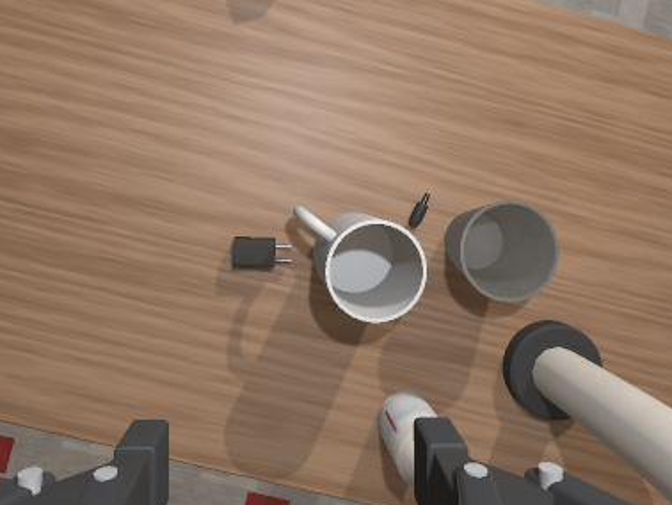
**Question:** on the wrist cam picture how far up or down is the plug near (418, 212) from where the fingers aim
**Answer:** The gripper's vertical error to the plug near (418, 212), expressed in its own frame, is 3.4 cm up.

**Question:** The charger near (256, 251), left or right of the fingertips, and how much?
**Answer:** The arm's lateral step to align the jaws with the charger near (256, 251) is 3.2 cm left.

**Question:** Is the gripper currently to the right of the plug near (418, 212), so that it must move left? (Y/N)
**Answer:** N.

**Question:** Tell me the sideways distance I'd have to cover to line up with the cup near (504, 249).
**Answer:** For the fingers to line up with the cup near (504, 249), the hand should shift 20.2 cm right.

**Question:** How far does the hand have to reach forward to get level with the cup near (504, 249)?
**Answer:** Moving straight along its axis, the tool tip reaches the level of the cup near (504, 249) after 40.0 cm.

